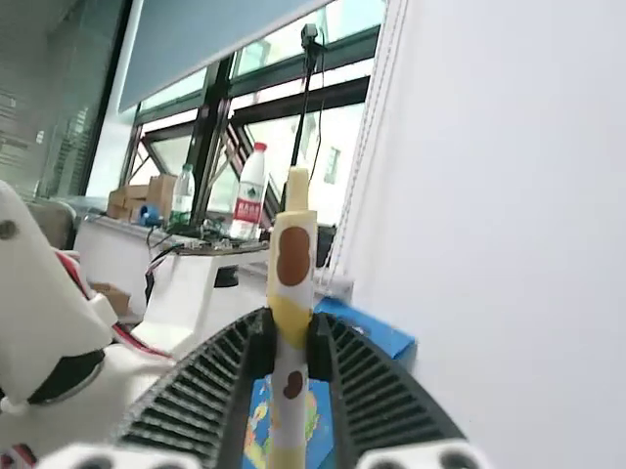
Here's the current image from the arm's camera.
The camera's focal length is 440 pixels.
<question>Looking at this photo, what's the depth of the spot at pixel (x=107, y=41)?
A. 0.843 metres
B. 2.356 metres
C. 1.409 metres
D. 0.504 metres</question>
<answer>B</answer>
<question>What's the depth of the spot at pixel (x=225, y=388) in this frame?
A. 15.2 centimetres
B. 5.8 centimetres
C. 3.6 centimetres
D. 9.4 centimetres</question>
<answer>D</answer>
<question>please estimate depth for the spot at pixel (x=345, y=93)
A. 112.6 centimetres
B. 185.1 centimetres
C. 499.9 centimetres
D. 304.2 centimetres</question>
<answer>A</answer>
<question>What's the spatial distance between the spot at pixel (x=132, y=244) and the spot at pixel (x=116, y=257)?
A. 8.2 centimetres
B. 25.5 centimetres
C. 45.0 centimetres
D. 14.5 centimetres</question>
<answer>D</answer>
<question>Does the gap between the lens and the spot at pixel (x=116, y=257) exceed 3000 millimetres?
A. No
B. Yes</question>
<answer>A</answer>
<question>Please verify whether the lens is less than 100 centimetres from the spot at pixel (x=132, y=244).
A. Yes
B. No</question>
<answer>B</answer>
